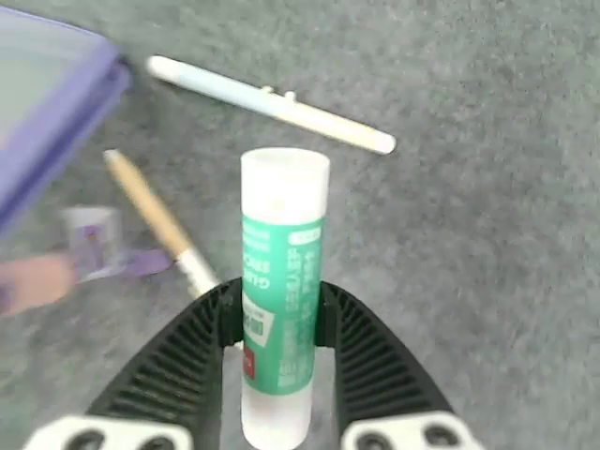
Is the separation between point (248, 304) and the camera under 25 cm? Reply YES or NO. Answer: YES
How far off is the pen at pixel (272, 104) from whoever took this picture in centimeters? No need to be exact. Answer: The pen at pixel (272, 104) has a depth from the camera of 24 cm.
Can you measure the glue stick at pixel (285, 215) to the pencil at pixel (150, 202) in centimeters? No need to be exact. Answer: The estimated distance from the pencil at pixel (150, 202) to the glue stick at pixel (285, 215) is 16 cm.
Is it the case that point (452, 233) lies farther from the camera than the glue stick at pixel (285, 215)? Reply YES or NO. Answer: YES
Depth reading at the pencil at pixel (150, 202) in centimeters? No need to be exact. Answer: Seen from the camera, the pencil at pixel (150, 202) lies at a depth of 24 cm.
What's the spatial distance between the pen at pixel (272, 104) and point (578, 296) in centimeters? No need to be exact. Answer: Measured in 3D, the distance from the pen at pixel (272, 104) to point (578, 296) is 24 cm.
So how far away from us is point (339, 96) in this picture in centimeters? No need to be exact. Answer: As far as I can tell, point (339, 96) is 25 cm from the camera.
